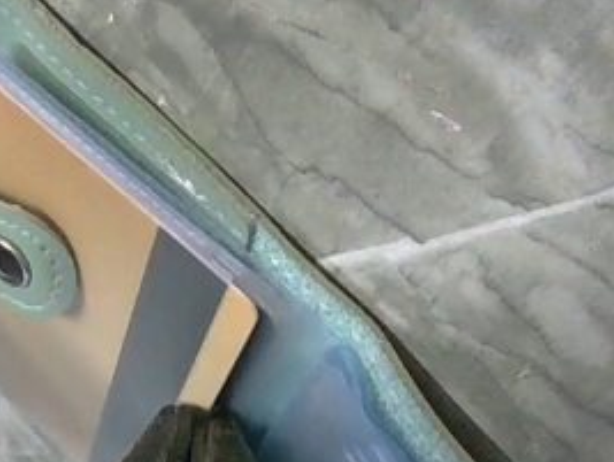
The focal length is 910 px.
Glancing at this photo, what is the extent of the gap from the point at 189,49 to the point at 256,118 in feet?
0.041

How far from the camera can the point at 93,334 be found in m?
0.153

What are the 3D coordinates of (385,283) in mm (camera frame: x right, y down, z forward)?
(9, 6, 109)

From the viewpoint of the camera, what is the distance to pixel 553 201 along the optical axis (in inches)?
3.50

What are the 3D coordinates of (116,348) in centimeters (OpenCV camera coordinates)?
(-3.3, 2.0, 15.1)

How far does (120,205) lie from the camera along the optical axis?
5.09 inches

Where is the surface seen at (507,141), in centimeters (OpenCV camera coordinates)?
(1.9, -0.8, 8.9)

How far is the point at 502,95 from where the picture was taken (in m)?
0.088

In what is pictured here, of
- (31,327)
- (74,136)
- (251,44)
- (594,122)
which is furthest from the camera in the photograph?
(31,327)

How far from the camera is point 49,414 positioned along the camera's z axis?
18.4 centimetres

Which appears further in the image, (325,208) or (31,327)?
(31,327)

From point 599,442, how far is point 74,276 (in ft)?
0.284

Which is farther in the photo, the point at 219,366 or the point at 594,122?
the point at 219,366

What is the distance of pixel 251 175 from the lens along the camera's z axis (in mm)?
117

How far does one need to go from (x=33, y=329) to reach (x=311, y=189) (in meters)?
0.080

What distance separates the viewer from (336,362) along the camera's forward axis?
11.8cm

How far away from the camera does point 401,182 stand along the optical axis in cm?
10.1

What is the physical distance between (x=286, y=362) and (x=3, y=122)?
58 mm

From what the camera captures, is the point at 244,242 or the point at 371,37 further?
the point at 244,242

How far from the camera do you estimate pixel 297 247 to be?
0.117 metres

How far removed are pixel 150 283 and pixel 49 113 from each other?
29 millimetres

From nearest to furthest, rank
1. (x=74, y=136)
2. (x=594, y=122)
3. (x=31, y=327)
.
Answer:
(x=594, y=122), (x=74, y=136), (x=31, y=327)
